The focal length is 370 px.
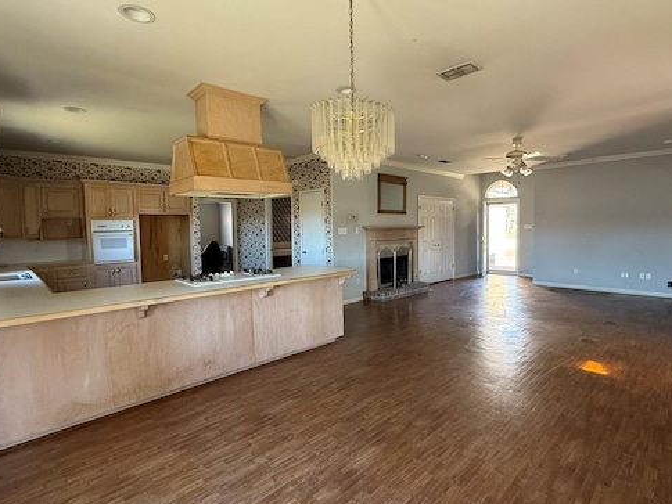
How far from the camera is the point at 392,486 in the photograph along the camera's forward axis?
2.05m

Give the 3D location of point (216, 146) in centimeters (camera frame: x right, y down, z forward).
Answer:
(-106, -96, 336)

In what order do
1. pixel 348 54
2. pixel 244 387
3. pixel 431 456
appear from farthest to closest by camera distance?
pixel 244 387 > pixel 348 54 > pixel 431 456

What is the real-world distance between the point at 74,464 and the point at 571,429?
3256 mm

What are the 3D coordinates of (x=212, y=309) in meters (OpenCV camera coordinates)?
(-1.14, 0.53, 3.52)

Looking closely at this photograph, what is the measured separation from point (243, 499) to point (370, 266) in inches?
210

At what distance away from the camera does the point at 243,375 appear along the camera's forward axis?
364 centimetres

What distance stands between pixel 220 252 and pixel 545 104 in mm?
7388

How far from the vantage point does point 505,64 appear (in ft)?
9.21

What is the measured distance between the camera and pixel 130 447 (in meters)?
2.55

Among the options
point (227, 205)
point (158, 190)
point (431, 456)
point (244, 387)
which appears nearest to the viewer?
point (431, 456)

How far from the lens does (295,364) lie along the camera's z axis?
3.86 meters

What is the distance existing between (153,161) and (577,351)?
24.4ft

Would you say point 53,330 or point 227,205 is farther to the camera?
point 227,205

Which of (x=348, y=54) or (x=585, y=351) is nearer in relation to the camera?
(x=348, y=54)

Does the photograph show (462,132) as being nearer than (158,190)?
Yes

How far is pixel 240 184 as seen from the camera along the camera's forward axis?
336cm

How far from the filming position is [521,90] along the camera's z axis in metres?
3.35

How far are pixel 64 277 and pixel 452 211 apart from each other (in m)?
7.95

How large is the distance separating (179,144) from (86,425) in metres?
2.35

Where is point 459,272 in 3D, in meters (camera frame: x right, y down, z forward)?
(3.28, 0.52, 9.51)

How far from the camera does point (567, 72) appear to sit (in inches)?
116

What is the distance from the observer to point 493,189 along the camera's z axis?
988 cm
